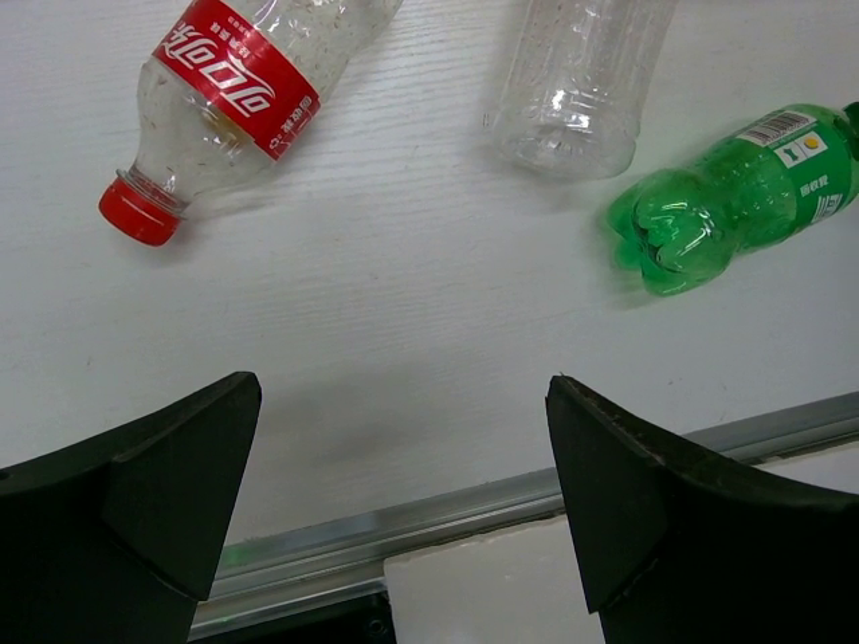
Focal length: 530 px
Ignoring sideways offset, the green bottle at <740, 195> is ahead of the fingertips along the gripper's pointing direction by one hundred twenty millimetres.
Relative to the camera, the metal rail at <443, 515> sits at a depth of three hundred twelve millimetres.
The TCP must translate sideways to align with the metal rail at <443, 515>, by twenty millimetres right.
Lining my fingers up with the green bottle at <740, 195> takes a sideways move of one hundred fifty-three millimetres right.
